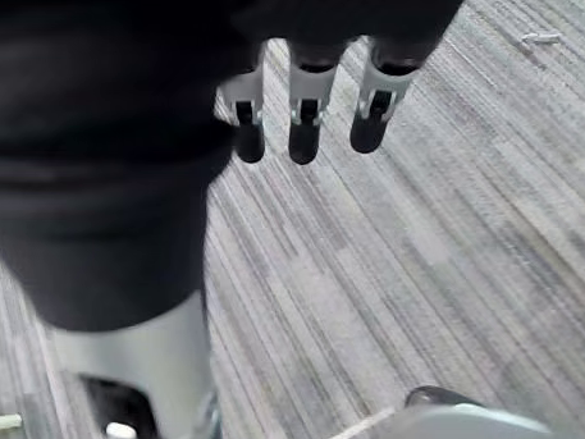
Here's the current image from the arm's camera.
[request] Estimate the distance between the camera and point 483,371. Give it in centimeters. No need to be exact.
[reply] 52
[request] What's the depth of point 316,188 in this frame, in centimeters? No need to be exact.
[reply] 70
[request] How far is point 529,371 from where the picture was taken, in centimeters? No need to be exact.
[reply] 50
[request] How far off is point 570,327 from whoever took this picture, in centimeters? No need to be exact.
[reply] 50
[request] distance from camera to point 440,179, in centimeters? No need to be exact.
[reply] 63
[request] distance from camera to point 371,268, in centimeters? No need to be exact.
[reply] 62
[request] What depth does the camera see point 275,210 at, in centimeters? No need to be exact.
[reply] 72
